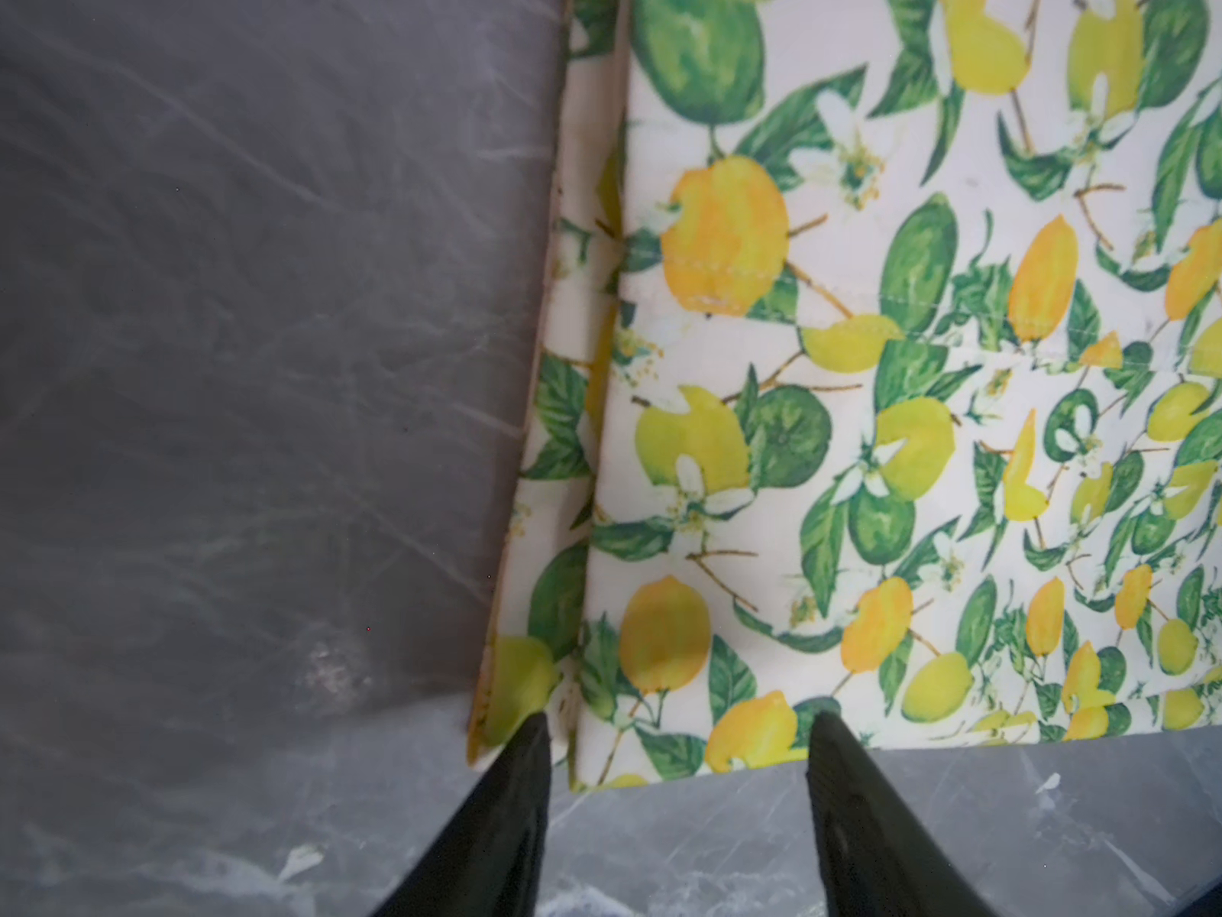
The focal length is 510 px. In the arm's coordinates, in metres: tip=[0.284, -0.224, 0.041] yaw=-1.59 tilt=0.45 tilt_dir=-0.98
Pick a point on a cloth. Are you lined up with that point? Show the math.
Cloth: pixel (1000, 294)
Spot straight below the gripper: (653, 696)
Error right in the picture ≈ 0.082 m
Error up in the picture ≈ 0.077 m
Picture right, in the arm's axes = (cos(yaw), sin(yaw)) = (cos(-1.59), sin(-1.59)) = (-0.019, -1.000)
Picture up, in the arm's axes = (-sin(yaw), cos(yaw)) = (1.000, -0.019)
Move = error right × picture right + error up × picture up = 0.082 × (-0.019, -1.000) + 0.077 × (1.000, -0.019) = (0.075, -0.083) m
New position = tip + move = (0.284, -0.224) + (0.075, -0.083) = (0.359, -0.307) m
Distance to move = √(0.075² + (-0.083)²) = 0.112 m
Lined up (within 0.02 m)? 0.112 ≥ 0.02, so no
